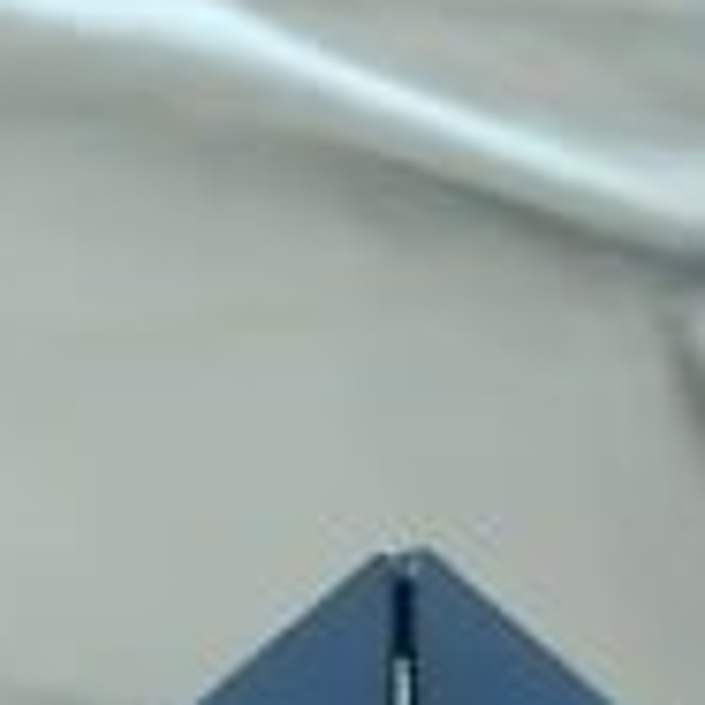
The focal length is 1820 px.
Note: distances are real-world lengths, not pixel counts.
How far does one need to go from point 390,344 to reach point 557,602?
0.208 ft

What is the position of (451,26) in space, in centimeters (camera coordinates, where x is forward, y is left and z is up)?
(39.7, -2.2, 7.1)

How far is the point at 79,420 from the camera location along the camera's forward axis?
373 millimetres

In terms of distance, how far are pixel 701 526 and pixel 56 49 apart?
0.554ft

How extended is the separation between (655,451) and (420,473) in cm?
5.0

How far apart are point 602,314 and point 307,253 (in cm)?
6.4

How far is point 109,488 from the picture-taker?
0.371 m

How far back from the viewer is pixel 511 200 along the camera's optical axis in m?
0.390

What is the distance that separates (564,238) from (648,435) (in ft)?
0.150

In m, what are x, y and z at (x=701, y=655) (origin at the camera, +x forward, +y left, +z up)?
(0.377, -0.072, -0.063)

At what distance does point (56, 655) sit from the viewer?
1.191ft

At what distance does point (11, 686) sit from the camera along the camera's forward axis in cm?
36.1

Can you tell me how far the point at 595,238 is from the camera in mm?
391

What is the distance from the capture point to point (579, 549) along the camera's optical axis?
37.8 cm

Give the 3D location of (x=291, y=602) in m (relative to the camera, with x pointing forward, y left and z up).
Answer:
(0.369, 0.012, -0.050)

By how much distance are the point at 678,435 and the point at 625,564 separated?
0.030 meters

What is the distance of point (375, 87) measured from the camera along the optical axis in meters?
0.390

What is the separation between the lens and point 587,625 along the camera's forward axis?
0.375 metres
